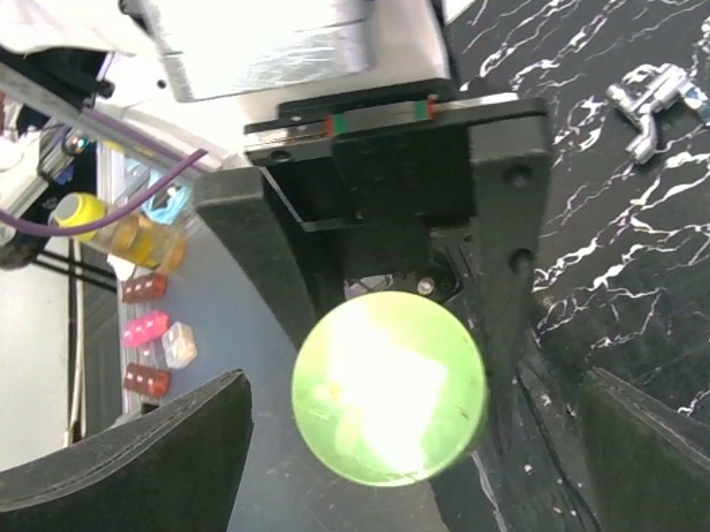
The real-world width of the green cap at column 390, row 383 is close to 2.0 inches.
